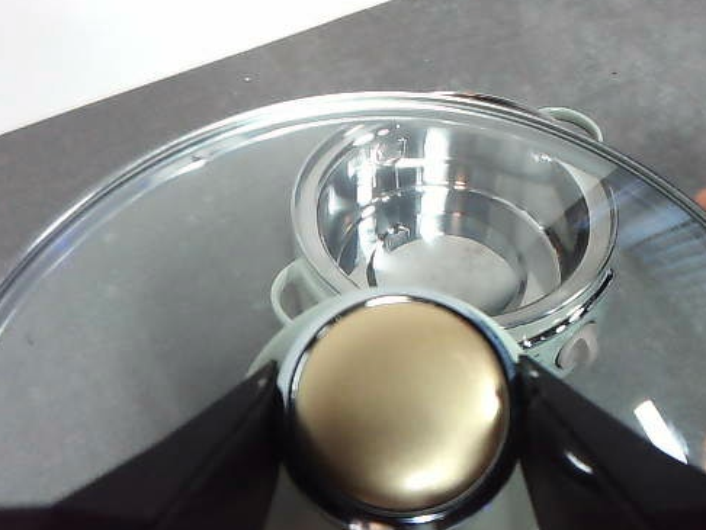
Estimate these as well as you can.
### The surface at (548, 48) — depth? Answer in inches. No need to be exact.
About 31in

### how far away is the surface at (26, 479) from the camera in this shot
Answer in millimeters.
About 509mm

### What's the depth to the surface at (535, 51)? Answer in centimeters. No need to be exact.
About 80cm

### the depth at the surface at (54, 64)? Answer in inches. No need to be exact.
About 29in

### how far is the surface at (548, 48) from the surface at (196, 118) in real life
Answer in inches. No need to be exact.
About 17in

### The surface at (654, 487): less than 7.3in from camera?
Yep

